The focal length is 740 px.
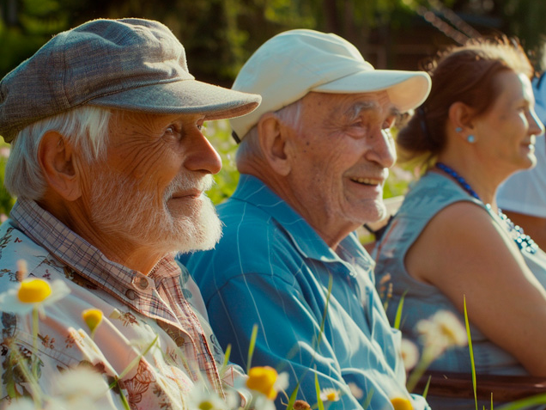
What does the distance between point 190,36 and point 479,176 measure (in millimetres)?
19302

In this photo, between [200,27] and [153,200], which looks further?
[200,27]

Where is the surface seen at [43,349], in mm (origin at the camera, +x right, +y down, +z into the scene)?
(-415, 261, 1336)

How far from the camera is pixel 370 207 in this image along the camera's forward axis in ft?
8.01

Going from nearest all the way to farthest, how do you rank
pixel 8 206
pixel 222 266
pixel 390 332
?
pixel 222 266, pixel 390 332, pixel 8 206

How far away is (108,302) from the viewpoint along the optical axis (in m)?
1.56

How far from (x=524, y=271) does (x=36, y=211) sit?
1731 mm

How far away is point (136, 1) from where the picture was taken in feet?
65.5

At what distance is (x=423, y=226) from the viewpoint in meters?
2.75

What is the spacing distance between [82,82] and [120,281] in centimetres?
44

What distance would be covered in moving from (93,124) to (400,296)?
159 centimetres

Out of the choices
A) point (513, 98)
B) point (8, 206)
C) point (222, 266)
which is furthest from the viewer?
point (8, 206)

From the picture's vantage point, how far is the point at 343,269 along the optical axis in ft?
7.65

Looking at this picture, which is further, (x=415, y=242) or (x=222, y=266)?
(x=415, y=242)

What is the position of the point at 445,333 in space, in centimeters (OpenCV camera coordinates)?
(56, 42, 239)

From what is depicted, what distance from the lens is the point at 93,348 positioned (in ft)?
4.54

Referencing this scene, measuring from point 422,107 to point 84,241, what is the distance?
1948 mm

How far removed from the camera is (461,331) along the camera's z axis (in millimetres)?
2445

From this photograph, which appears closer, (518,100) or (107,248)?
(107,248)

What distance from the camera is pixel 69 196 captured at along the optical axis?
166cm

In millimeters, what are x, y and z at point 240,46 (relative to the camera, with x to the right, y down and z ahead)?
(-1030, -5058, 23643)

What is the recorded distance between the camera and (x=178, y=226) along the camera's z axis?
1742 millimetres

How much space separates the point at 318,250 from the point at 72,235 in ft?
2.93
